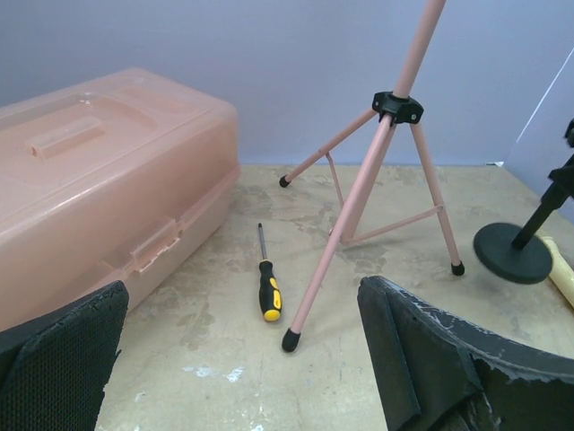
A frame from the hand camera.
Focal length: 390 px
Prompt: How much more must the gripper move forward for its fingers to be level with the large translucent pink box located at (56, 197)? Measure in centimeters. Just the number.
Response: 15.5

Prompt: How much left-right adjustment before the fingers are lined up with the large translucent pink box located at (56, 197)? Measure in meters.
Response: 0.176 left

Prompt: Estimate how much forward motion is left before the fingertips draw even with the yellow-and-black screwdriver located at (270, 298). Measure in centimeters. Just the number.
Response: 18.4

